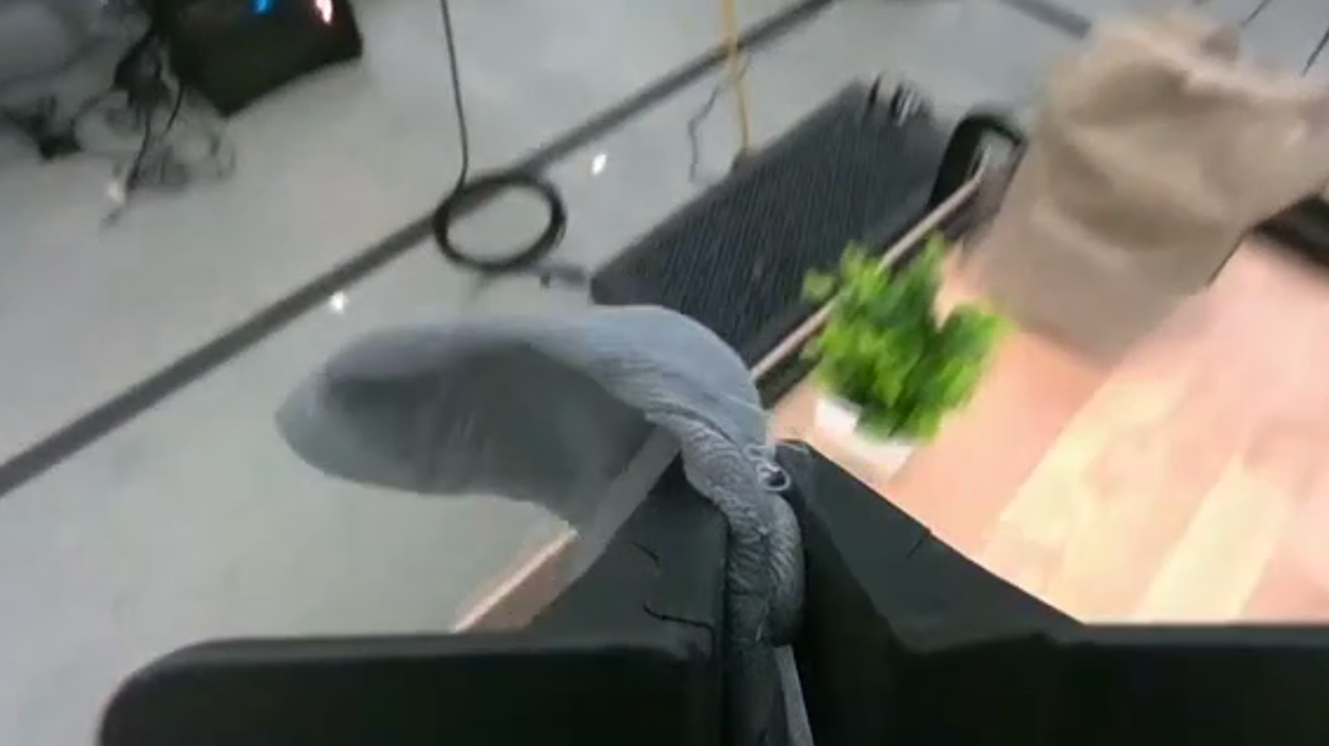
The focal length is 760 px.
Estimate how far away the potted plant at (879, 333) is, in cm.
42.7
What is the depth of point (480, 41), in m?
2.357
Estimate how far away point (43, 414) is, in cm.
153.1
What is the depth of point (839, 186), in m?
1.083
